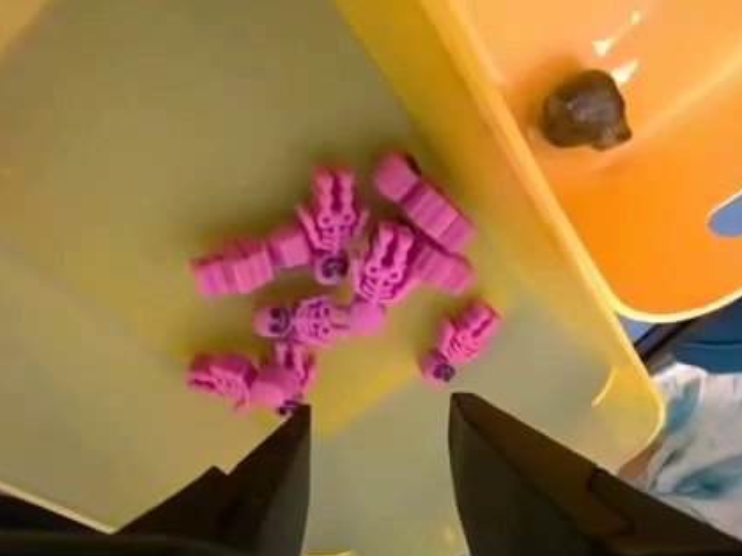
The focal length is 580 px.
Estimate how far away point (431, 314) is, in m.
0.204
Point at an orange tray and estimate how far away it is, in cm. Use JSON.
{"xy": [663, 156], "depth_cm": 16.6}
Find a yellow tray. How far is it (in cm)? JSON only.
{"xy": [7, 262], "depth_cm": 16.1}
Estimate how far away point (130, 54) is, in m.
0.135
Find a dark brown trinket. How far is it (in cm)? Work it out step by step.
Pixel: (583, 105)
Opposite edges: (571, 76), (588, 145)
Apparent span = √((588 - 571)² + (145 - 76)²) = 71 px
Actual span ≈ 1.9 cm
Depth = focal length · actual span / apparent span = 580 · 1.9 / 71 = 15.5 cm
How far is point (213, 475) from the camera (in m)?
0.073
